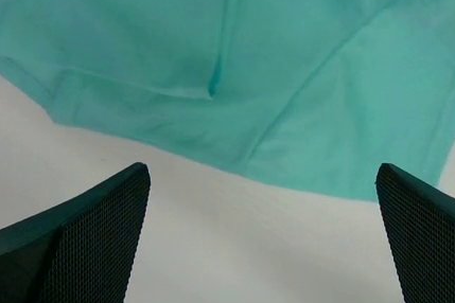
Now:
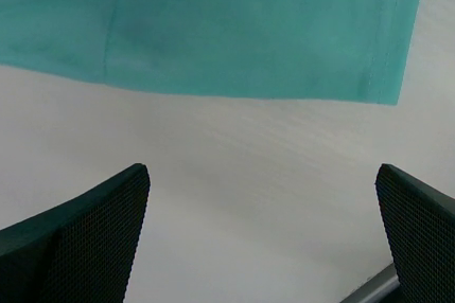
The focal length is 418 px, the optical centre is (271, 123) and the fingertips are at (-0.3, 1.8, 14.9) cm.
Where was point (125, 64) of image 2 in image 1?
[260, 165]
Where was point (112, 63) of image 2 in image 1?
[252, 162]
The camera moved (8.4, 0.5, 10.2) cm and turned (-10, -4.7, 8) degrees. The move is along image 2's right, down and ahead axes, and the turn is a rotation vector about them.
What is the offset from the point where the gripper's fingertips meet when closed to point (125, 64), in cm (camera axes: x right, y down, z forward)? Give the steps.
Same point in image 1: (260, 165)
Lens distortion: small
With the camera's turn undone = (260, 165) rotated by (10, 4.7, -8) degrees = (295, 91)
Shift in x = 295 - 125 = 170 px
Pixels from centre = 295 - 271 = 24 px
Depth = (focal length * move right - pixels from centre * move ahead) / shift = (418 * 8.4 - 24 * 10.2) / 170 = (3511.2 - 244.8) / 170 = 3266.4 / 170 = 19.2 cm
Right of the camera = (x - centre x) * depth / focal length = (125 - 271) * 19.2 / 418 = -6.7 cm
Down from the camera = (y - centre y) * depth / focal length = (64 - 123) * 19.2 / 418 = -2.7 cm
From the fingertips = (right, down, depth) - fingertips = (-6.7, -2.7, 19.2) - (-0.3, 1.8, 14.9) = (-6.4, -4.5, 4.3) cm
Would the fingertips close on that exact spot? no
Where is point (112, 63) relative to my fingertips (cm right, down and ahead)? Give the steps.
Same point in image 1: (252, 162)
Lens distortion: small
With the camera's turn undone = (252, 162) rotated by (10, 4.7, -8) degrees = (287, 89)
Shift in x = 287 - 112 = 175 px
Pixels from centre = 287 - 271 = 16 px
Depth = (focal length * move right - pixels from centre * move ahead) / shift = (418 * 8.4 - 16 * 10.2) / 175 = (3511.2 - 163.2) / 175 = 3348 / 175 = 19.1 cm
Right of the camera = (x - centre x) * depth / focal length = (112 - 271) * 19.1 / 418 = -7.3 cm
Down from the camera = (y - centre y) * depth / focal length = (63 - 123) * 19.1 / 418 = -2.7 cm
From the fingertips = (right, down, depth) - fingertips = (-7.3, -2.7, 19.1) - (-0.3, 1.8, 14.9) = (-7.0, -4.5, 4.2) cm
Would the fingertips close on that exact spot? no
